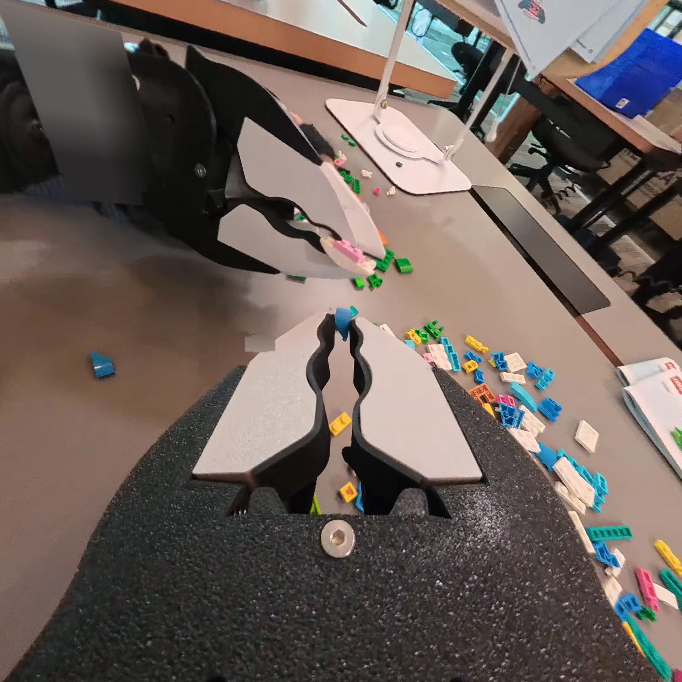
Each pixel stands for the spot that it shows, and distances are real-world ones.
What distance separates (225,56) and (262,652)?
0.60 m

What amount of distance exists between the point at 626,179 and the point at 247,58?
186.3 cm

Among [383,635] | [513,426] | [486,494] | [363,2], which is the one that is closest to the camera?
[383,635]

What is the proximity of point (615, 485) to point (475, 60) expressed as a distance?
270.4cm

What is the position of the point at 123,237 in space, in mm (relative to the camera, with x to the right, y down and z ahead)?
(-158, -75, 208)

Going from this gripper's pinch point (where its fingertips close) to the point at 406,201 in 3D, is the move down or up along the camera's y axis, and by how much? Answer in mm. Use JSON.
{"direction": "up", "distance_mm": 168}

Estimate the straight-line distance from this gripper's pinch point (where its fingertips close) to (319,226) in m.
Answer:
0.05

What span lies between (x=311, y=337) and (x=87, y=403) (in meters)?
0.14

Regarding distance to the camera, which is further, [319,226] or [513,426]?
[513,426]

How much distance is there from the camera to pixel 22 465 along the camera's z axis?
131mm

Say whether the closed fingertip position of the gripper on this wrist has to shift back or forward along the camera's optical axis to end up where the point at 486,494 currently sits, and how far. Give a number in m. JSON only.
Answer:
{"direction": "back", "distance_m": 0.083}

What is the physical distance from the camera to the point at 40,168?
0.11 m

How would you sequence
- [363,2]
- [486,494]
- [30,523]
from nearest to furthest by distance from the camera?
1. [486,494]
2. [30,523]
3. [363,2]

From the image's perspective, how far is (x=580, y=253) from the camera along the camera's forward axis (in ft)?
1.51

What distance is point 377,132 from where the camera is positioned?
16.71 inches

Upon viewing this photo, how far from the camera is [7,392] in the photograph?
143 mm

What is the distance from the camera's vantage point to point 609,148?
1236 mm

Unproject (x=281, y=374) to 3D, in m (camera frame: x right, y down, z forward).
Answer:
(-0.019, 0.011, 0.090)

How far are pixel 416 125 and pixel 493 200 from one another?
0.673ft

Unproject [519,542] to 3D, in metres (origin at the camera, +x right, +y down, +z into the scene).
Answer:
(0.033, 0.037, 0.052)

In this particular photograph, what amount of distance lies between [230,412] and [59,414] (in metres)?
0.13

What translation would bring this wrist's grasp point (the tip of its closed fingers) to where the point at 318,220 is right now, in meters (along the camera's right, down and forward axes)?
(-0.012, -0.053, 0.006)

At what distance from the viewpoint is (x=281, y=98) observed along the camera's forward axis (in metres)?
0.40

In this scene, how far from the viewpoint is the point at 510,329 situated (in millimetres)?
302

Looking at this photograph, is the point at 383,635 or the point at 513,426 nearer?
the point at 383,635

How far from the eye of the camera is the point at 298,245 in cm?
15.8
